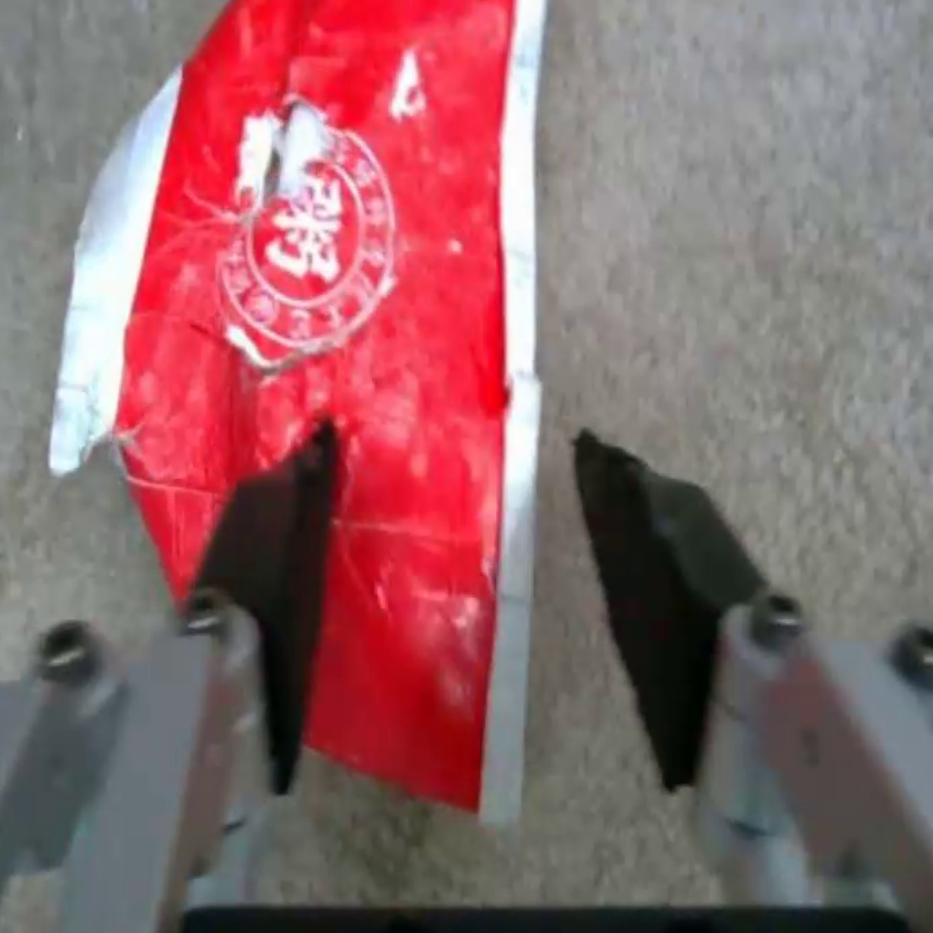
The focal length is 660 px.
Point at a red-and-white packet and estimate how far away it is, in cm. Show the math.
Pixel: (308, 244)
Edge pixels: (58, 385), (538, 406)
Apparent span = sqrt((538 - 58)^2 + (406 - 385)^2) = 480 px
Physical span: about 11.0 cm
Depth = focal length * physical span / apparent span = 660 * 11.0 / 480 = 15.1 cm
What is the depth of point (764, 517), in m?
0.16
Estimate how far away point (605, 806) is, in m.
0.14
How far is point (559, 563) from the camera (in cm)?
15.7
